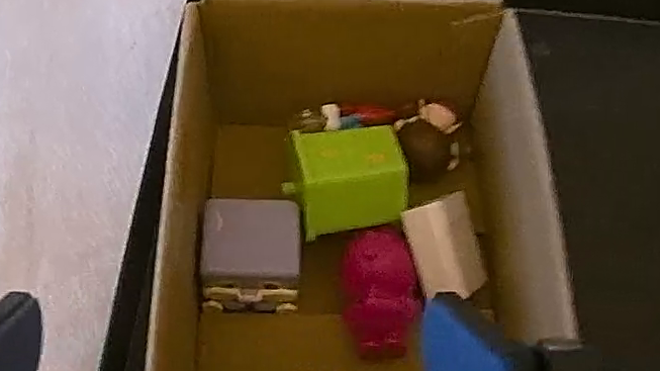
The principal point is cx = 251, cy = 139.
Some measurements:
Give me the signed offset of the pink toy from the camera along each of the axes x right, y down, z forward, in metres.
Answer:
[0.063, 0.062, 0.326]
